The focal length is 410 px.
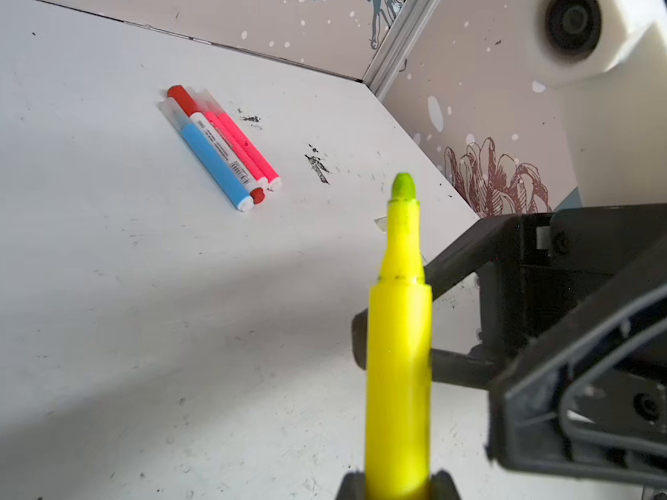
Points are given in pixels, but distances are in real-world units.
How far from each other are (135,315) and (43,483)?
0.094m

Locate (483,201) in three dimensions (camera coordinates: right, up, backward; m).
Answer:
(0.277, 0.083, -0.720)

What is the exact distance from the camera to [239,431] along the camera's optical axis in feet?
0.848

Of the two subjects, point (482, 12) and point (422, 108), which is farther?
point (422, 108)

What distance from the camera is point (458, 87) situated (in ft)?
2.375

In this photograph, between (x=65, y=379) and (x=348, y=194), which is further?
(x=348, y=194)

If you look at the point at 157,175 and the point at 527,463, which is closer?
the point at 527,463

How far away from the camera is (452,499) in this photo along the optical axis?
0.257 ft

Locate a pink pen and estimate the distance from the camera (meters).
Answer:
(247, 149), 0.432 meters

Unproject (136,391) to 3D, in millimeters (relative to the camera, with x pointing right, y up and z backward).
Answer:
(-107, -74, -250)

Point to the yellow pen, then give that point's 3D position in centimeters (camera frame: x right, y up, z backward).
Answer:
[397,341], at (1.4, -1.9, -8.8)

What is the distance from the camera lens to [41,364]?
23.8 cm

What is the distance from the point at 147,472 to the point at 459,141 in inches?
26.54

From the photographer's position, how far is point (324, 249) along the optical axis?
411mm

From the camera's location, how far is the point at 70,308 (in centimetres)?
26.4

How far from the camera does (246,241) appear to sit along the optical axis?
36.8 cm

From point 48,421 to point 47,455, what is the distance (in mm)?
15

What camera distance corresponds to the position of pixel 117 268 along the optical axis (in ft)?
0.968

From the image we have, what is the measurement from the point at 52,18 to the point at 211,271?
0.991 feet
